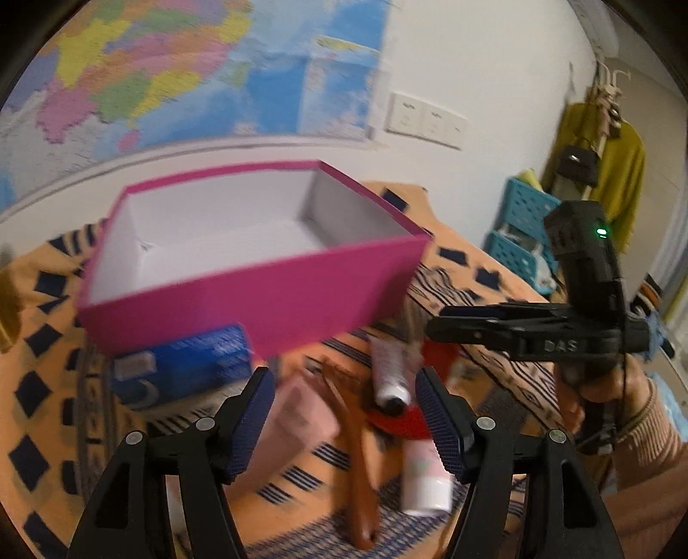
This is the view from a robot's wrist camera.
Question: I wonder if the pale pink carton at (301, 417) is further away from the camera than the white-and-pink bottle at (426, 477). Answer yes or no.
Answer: Yes.

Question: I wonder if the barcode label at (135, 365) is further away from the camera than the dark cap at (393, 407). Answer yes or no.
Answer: No.

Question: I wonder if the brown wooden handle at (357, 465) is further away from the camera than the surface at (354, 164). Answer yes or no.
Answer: No.

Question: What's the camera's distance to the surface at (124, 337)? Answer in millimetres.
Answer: 128 millimetres.

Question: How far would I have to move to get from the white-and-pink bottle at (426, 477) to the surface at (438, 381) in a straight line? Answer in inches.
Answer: 3.8 inches.

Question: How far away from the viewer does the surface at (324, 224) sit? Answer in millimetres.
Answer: 402 millimetres.

